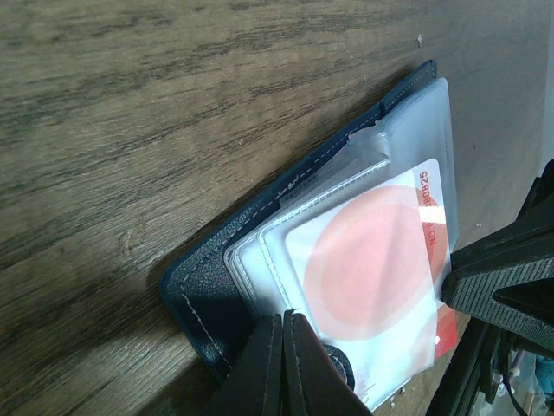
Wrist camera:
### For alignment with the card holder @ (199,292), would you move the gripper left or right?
left

